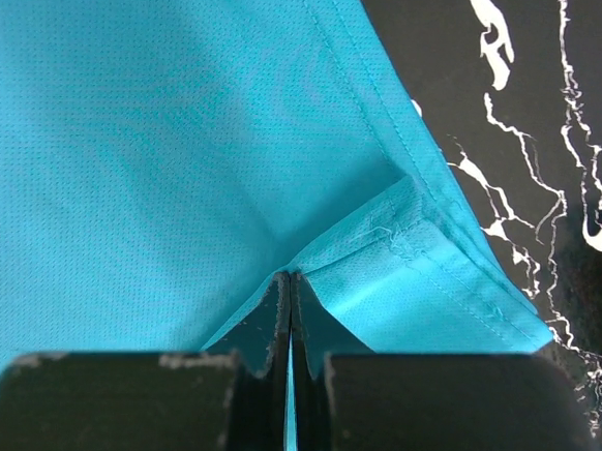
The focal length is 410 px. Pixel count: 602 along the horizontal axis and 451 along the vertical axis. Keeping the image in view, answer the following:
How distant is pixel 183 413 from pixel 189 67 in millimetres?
123

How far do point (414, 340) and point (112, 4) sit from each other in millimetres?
167

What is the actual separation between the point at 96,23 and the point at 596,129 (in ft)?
0.675

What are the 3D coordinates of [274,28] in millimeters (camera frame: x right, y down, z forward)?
(-9, -66, 136)

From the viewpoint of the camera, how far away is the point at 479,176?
0.173 m

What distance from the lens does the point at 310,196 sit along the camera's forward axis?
155 millimetres

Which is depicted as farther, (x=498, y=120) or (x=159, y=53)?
(x=498, y=120)

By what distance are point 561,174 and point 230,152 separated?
149 mm

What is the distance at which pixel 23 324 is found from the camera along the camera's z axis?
0.143m

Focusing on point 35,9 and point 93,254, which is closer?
point 35,9

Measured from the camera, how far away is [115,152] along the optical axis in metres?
0.136

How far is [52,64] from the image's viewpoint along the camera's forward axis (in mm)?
125

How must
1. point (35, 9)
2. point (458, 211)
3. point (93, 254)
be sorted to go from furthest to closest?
point (458, 211) > point (93, 254) > point (35, 9)

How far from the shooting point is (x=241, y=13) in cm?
13.2

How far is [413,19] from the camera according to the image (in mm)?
148

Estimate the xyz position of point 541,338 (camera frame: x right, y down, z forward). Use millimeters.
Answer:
(106, 50, 177)

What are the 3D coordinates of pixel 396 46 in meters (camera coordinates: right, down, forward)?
(0.035, -0.066, 0.149)

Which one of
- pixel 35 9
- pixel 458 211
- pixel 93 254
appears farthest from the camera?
pixel 458 211

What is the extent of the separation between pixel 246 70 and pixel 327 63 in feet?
0.094

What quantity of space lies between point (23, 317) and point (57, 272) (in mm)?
21

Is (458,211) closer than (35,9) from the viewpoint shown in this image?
No

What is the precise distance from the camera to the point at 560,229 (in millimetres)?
192

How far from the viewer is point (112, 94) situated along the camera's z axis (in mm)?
131
